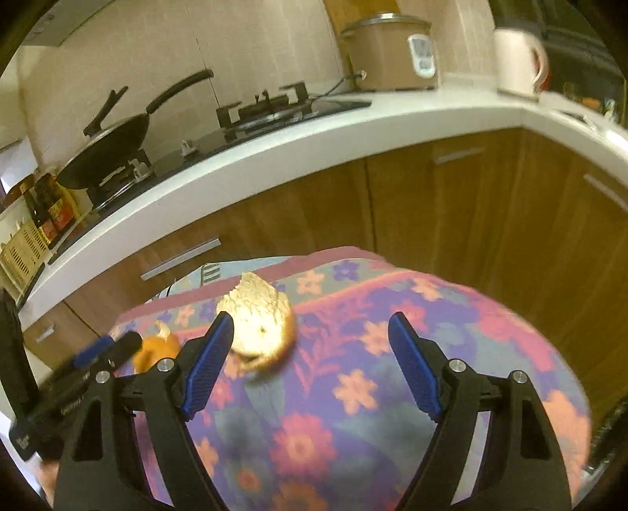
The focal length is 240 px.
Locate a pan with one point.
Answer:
(106, 149)

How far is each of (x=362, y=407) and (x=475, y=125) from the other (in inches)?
18.42

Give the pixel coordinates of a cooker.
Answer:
(393,51)

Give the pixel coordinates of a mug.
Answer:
[518, 63]

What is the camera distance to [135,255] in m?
0.284

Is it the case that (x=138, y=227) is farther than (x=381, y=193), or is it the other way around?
(x=381, y=193)

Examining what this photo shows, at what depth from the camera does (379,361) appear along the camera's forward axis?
160 millimetres

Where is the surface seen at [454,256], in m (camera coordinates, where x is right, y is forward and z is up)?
(0.364, 0.547, -0.003)

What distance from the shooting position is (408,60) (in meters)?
0.438

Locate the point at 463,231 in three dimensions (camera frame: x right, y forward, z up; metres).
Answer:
(0.361, 0.500, 0.057)

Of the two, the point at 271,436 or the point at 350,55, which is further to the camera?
the point at 350,55

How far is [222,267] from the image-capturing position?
0.297m

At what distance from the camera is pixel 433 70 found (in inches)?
17.87

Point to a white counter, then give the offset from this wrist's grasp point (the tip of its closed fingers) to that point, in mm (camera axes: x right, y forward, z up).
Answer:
(275, 153), offset (-47, 140, 158)

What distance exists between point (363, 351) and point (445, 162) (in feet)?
1.210

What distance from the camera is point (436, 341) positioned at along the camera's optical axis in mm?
156

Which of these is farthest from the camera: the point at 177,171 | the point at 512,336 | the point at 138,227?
the point at 177,171

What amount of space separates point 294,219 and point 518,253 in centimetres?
66.4

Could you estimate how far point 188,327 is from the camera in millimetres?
233

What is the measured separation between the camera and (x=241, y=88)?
647 mm

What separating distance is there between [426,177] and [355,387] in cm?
36.0
